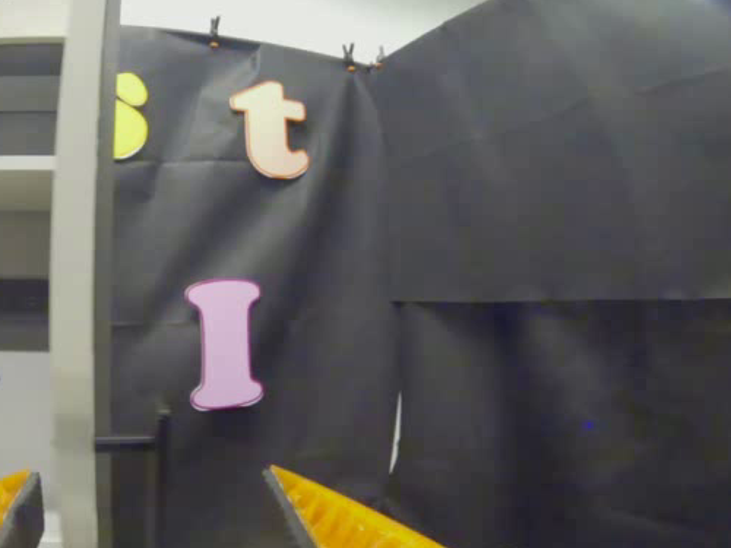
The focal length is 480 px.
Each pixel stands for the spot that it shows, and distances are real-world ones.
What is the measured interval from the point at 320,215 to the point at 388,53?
65.2cm

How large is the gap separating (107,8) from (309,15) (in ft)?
3.434

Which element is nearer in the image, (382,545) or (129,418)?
(382,545)

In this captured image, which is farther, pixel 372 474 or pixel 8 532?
pixel 372 474

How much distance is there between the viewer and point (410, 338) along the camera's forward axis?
3.877 ft

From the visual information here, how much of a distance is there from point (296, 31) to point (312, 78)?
19.6 cm

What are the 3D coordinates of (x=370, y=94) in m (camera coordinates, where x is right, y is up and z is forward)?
(0.058, 0.561, 1.255)

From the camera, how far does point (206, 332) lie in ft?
3.116

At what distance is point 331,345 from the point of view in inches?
44.37

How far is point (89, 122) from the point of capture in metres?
0.141

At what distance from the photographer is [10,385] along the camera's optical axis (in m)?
0.560

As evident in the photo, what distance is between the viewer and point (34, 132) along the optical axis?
545mm

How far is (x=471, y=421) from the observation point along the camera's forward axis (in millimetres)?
1020

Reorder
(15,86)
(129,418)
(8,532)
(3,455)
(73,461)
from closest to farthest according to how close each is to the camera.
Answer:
(8,532) < (73,461) < (15,86) < (3,455) < (129,418)

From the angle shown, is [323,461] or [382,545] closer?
[382,545]

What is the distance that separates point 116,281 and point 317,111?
714mm

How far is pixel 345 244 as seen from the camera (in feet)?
3.821

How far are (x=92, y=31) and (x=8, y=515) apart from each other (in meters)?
0.200

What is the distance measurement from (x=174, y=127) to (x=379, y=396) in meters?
0.900

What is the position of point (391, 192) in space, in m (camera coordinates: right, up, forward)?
(0.078, 0.237, 1.227)

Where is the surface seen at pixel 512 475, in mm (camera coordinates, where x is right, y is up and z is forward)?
(368, -457, 909)

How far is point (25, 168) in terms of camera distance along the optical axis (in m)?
0.316

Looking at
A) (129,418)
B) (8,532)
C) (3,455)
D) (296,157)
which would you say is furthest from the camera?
(296,157)
